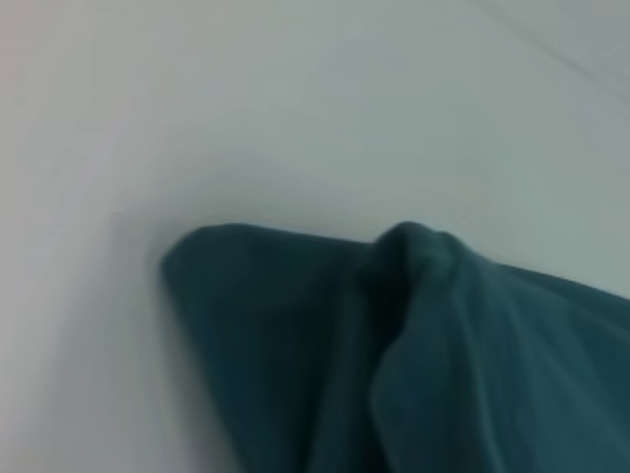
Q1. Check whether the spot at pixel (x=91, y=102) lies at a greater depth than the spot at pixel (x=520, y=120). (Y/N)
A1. N

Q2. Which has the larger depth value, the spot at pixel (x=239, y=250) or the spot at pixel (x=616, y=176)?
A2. The spot at pixel (x=616, y=176) is more distant.

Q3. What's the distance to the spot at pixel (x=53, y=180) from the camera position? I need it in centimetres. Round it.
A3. Roughly 23cm from the viewpoint.

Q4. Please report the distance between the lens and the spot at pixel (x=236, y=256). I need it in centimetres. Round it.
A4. Somewhere near 25cm.

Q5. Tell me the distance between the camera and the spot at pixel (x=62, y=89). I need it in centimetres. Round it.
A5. I'd say 25cm.

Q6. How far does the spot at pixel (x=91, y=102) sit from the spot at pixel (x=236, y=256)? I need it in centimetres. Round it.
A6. It comes to 5cm.

